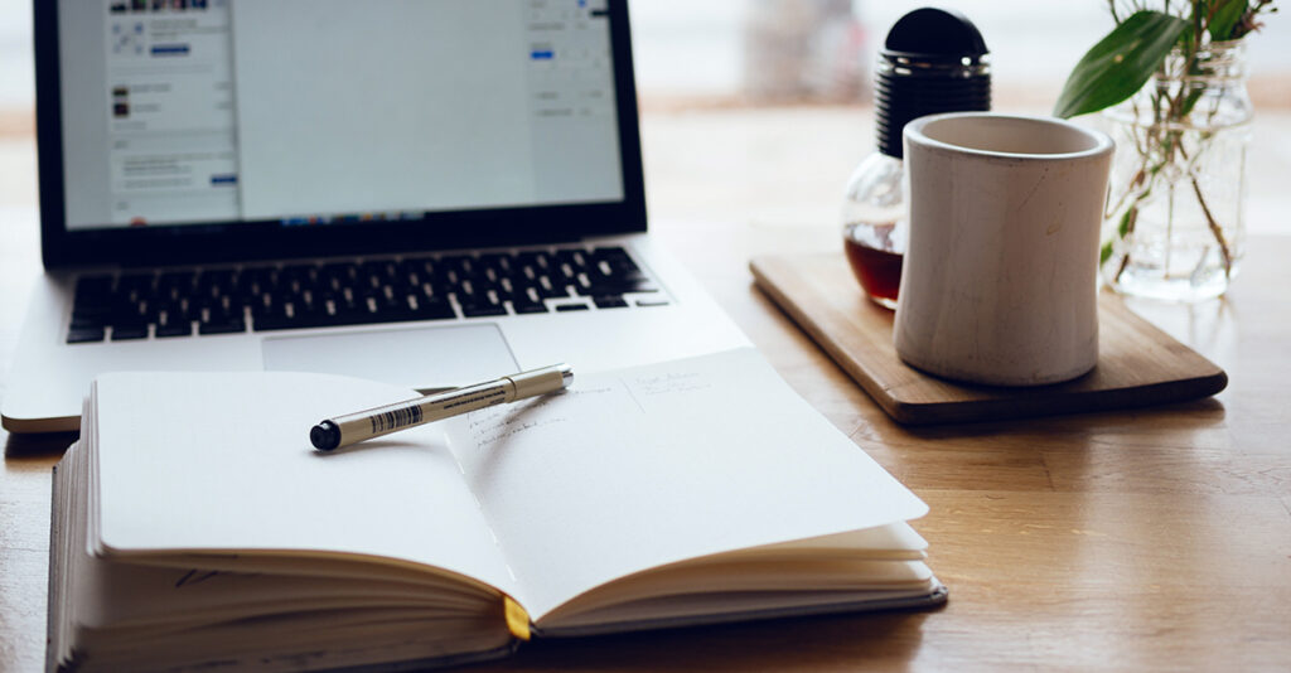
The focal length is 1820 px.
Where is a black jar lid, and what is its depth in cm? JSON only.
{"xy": [928, 72], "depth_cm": 78.5}
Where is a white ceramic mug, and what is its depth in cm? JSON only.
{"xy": [1002, 247], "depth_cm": 70.9}
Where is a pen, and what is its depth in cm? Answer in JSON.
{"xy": [436, 406], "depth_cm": 66.5}
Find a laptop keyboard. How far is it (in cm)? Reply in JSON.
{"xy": [357, 294], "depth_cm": 83.5}
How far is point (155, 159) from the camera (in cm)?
87.2
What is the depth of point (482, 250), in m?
0.902
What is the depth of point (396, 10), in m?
0.895
